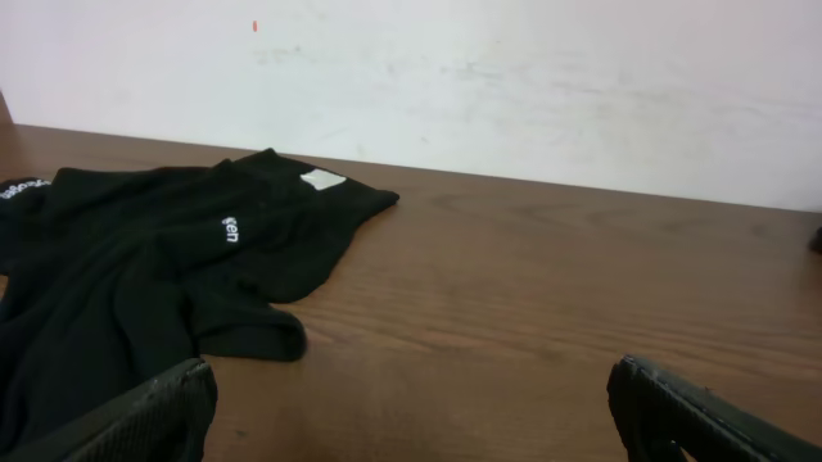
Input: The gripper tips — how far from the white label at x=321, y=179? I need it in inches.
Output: 17.3
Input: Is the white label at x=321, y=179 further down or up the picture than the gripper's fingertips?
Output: up
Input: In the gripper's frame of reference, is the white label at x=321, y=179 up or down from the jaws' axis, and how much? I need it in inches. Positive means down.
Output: 3.7
